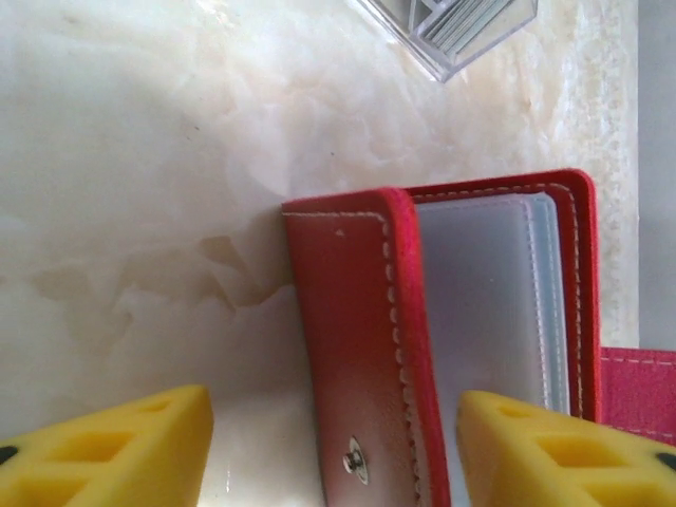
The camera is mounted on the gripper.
Query: Tell me how far into the scene pixel 569,207 sits, measured from the camera.
Result: 85 millimetres.
Query: Tell me how far into the scene pixel 258,425 sits, measured from the camera.
Result: 118 millimetres.
Query: Tell me how far into the scene pixel 270,424 sits, measured from the camera.
Result: 121 millimetres.
